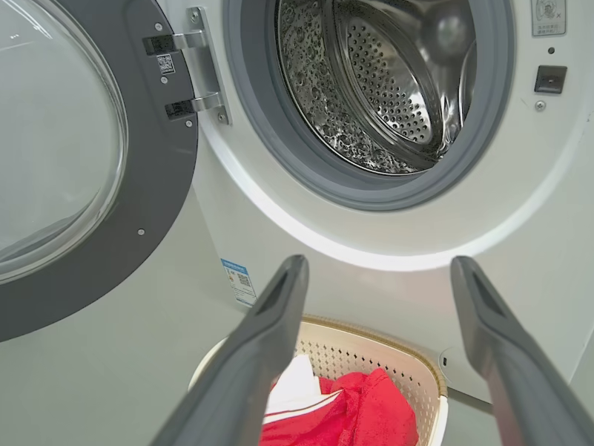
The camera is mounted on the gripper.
The distance between the lens and point (554, 100) is 25.1 centimeters.
Relative to the camera, point (538, 227) sits at a depth of 28.8 centimeters.
In camera coordinates, point (107, 128) has a depth of 39.3 centimeters.
The camera's distance to point (104, 435) comes out to 55.6 centimeters.
